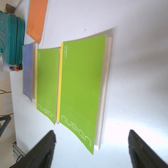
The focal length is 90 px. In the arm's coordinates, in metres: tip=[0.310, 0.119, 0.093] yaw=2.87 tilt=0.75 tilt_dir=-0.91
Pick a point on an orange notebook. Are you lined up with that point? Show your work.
Orange notebook: at (36, 18)
Going straight down, the gripper lands at: (118, 112)
Gap right in the image ≈ -0.279 m
Gap up in the image ≈ 0.241 m
Image right, in the arm's axes = (cos(yaw), sin(yaw)) = (cos(2.87), sin(2.87)) = (-0.963, 0.268)
Image up, in the arm's axes = (-sin(yaw), cos(yaw)) = (-0.268, -0.963)
Move = gap right × image right + gap up × image up = -0.279 × (-0.963, 0.268) + 0.241 × (-0.268, -0.963) = (0.204, -0.307) m
Target = tip + move = (0.310, 0.119) + (0.204, -0.307) = (0.514, -0.188) m
Distance to move = √(0.204² + (-0.307)²) = 0.369 m
Lined up (within 0.02 m)? 0.369 ≥ 0.02, so no
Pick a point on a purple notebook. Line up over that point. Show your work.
Purple notebook: at (27, 69)
Going straight down, the gripper lands at: (118, 112)
Gap right in the image ≈ -0.371 m
Gap up in the image ≈ 0.087 m
Image right, in the arm's axes = (cos(yaw), sin(yaw)) = (cos(2.87), sin(2.87)) = (-0.963, 0.268)
Image up, in the arm's axes = (-sin(yaw), cos(yaw)) = (-0.268, -0.963)
Move = gap right × image right + gap up × image up = -0.371 × (-0.963, 0.268) + 0.087 × (-0.268, -0.963) = (0.334, -0.183) m
Target = tip + move = (0.310, 0.119) + (0.334, -0.183) = (0.644, -0.064) m
Distance to move = √(0.334² + (-0.183)²) = 0.381 m
Lined up before the move (within 0.02 m)? 0.381 ≥ 0.02, so no
